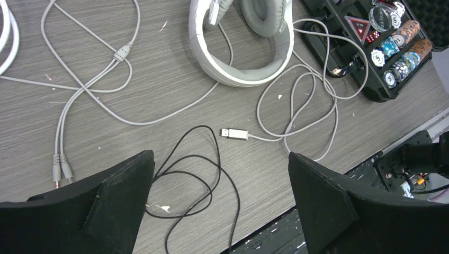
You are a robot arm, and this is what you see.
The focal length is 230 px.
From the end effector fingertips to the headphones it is 32.3 cm.
